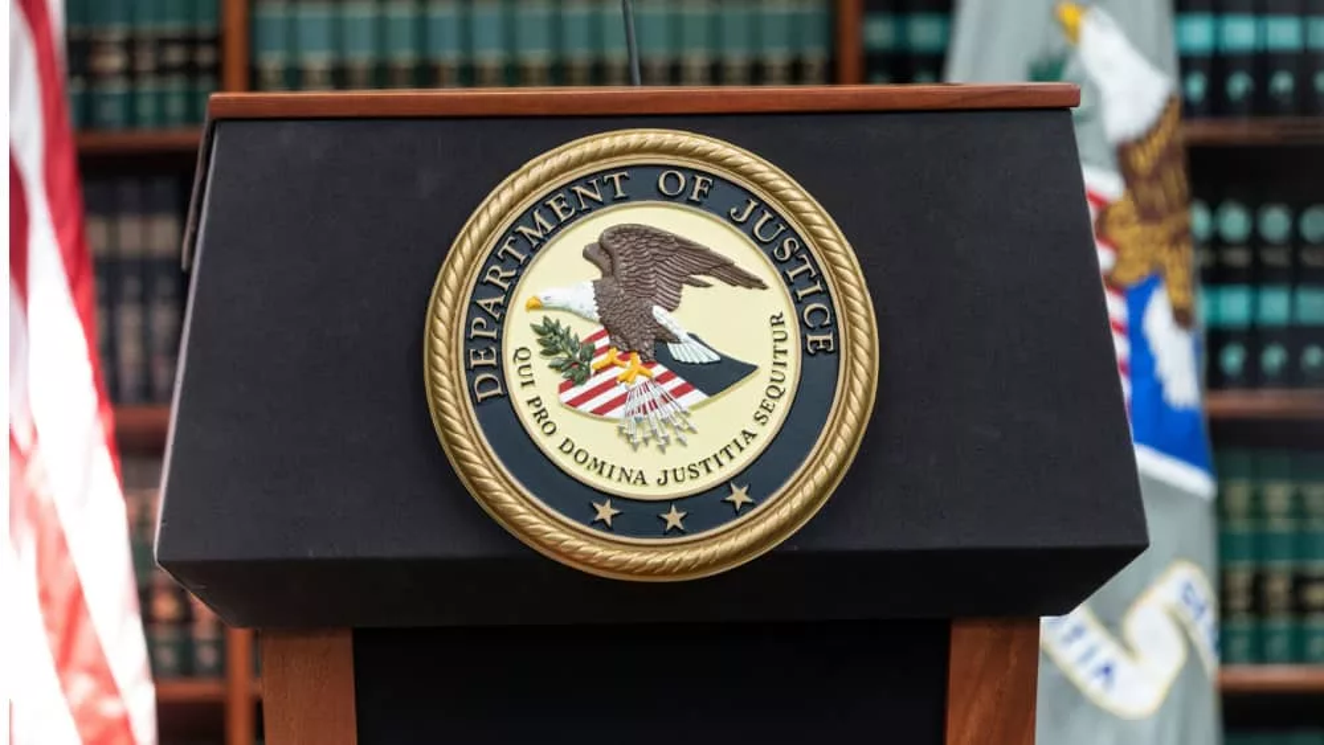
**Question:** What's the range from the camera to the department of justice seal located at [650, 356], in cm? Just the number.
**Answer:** 183.4

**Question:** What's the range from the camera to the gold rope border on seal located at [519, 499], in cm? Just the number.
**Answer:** 179.4

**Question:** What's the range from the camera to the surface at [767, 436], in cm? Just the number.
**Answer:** 182.4

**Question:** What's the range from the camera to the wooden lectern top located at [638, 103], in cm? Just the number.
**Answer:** 188.0

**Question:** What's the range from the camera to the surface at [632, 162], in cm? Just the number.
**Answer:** 185.8

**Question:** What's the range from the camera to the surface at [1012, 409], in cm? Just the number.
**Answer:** 184.1

